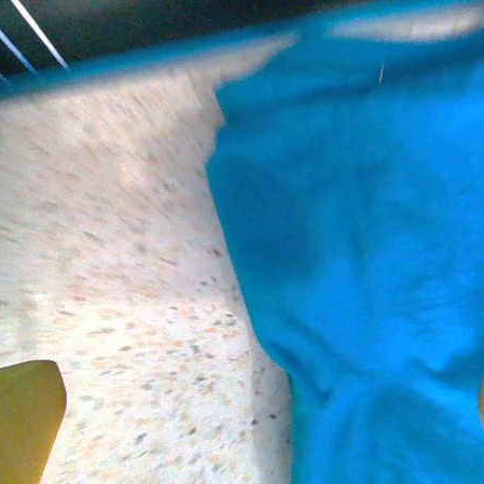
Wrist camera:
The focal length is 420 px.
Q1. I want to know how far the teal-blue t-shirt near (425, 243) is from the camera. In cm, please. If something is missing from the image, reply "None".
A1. approximately 17.8 cm

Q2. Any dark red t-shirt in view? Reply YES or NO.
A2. NO

